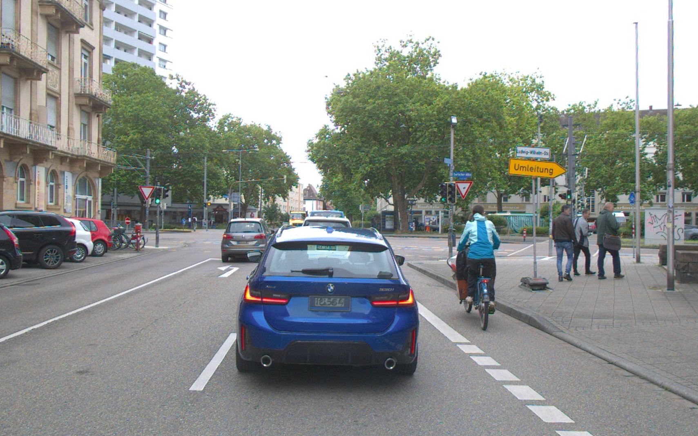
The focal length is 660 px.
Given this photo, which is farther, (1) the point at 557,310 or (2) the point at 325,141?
(2) the point at 325,141

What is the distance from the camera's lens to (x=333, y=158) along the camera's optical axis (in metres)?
72.3

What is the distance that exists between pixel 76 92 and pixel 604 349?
3688 cm

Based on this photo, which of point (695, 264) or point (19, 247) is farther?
point (19, 247)

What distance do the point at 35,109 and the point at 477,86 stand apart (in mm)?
51209

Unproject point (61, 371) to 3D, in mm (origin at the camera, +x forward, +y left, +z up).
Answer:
(6714, 2941, -1497)

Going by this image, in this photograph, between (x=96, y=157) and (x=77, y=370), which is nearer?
(x=77, y=370)

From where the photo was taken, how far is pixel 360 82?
70.5m

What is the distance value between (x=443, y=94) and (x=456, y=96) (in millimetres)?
1355

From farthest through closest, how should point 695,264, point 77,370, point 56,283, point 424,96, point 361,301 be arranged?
point 424,96, point 56,283, point 695,264, point 77,370, point 361,301

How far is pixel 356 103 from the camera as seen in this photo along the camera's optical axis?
69.0 metres

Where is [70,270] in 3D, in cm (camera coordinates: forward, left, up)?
(2015, 857, -155)

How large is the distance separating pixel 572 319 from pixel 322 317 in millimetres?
5735

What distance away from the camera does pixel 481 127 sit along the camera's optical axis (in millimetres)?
68747

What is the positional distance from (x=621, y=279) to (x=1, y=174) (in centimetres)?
2635

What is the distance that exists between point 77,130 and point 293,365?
37.3 m

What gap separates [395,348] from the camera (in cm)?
572

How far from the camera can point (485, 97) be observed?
70186mm

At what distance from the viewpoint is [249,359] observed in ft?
18.9

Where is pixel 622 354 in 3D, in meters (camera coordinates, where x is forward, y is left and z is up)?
(7.86, -3.24, -1.55)

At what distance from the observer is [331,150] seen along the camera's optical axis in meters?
72.1

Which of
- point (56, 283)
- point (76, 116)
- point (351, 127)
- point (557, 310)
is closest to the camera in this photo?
point (557, 310)

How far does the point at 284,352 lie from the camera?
5714 millimetres
